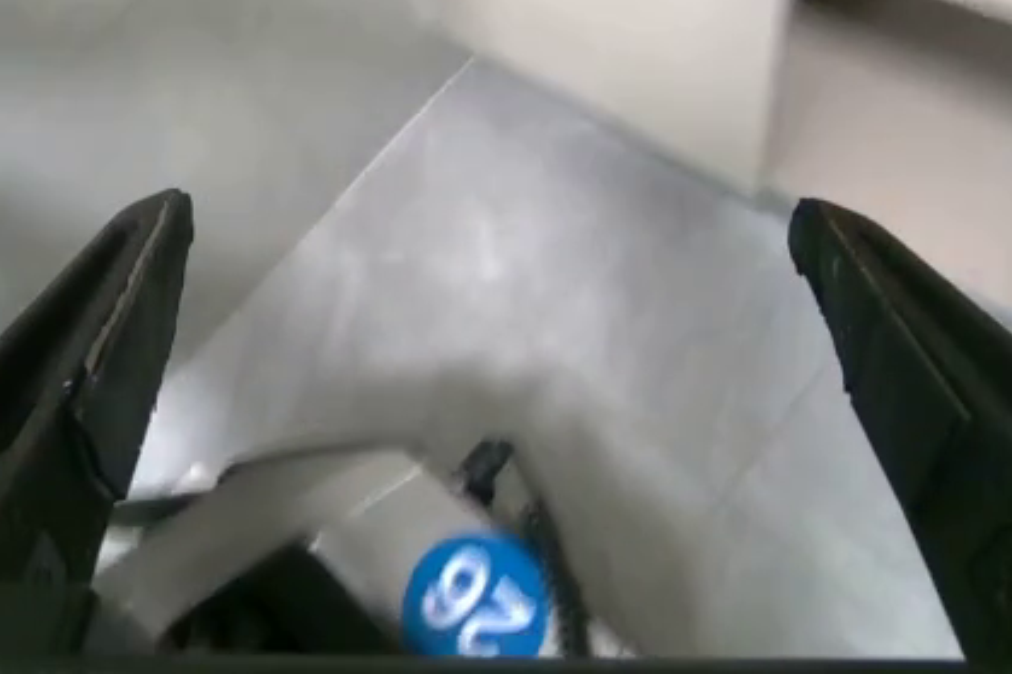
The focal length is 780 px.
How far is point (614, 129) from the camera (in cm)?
90.5
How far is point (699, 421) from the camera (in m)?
0.747
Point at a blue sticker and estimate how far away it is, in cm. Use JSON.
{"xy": [477, 597], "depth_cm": 51.8}
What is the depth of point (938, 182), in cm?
70.0
